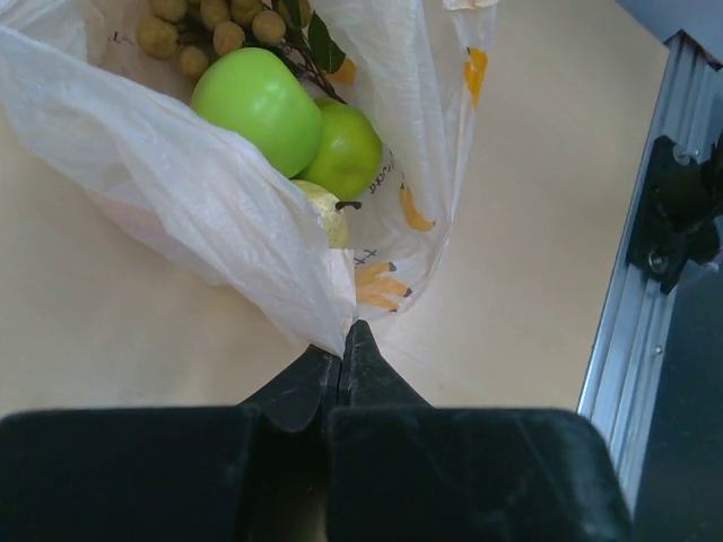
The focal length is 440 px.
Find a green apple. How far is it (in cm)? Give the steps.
Pixel: (246, 95)
Edge pixels: (211, 67), (319, 143)
Span in the image = √((319 - 211)² + (143 - 67)²) = 132 px
True span ≈ 7.2 cm
Depth = focal length · true span / span in the image = 440 · 7.2 / 132 = 24.0 cm
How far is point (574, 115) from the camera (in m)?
0.517
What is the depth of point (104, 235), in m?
0.301
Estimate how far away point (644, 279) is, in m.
0.494
